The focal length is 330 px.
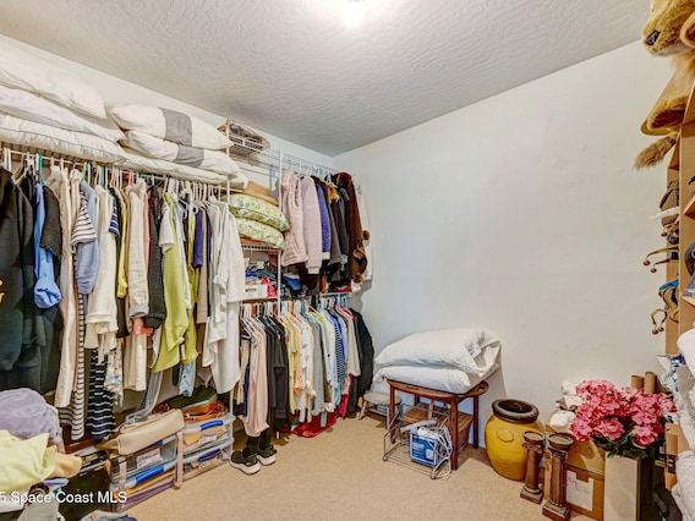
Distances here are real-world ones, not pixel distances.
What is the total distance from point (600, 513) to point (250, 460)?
1915 millimetres

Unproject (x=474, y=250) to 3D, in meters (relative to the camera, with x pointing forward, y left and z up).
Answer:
(2.39, -0.93, 0.08)

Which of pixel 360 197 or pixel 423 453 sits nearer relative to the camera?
pixel 423 453

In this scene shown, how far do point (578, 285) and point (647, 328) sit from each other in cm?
38

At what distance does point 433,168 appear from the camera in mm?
2631

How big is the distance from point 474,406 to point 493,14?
92.8 inches

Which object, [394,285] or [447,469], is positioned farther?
[394,285]

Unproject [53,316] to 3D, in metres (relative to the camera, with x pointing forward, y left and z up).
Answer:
(1.52, 1.34, -0.25)

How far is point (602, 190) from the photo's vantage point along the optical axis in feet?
6.10

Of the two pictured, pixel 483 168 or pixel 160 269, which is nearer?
pixel 160 269

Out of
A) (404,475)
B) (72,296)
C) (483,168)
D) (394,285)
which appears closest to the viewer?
(72,296)

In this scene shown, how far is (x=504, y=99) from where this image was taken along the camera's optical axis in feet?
7.36

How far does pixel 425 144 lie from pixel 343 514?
2.56m

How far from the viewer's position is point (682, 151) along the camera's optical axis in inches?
45.5

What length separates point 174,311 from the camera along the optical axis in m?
1.86

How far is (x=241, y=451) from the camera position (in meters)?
2.23

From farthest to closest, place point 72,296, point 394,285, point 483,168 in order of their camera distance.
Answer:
1. point 394,285
2. point 483,168
3. point 72,296

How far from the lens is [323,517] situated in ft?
5.42

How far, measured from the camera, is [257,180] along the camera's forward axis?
9.28 ft

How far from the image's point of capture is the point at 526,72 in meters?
2.02

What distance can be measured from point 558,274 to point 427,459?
1.42 meters

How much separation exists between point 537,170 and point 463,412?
1764 mm

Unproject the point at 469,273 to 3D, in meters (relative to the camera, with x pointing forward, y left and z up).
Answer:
(2.41, -0.90, -0.09)
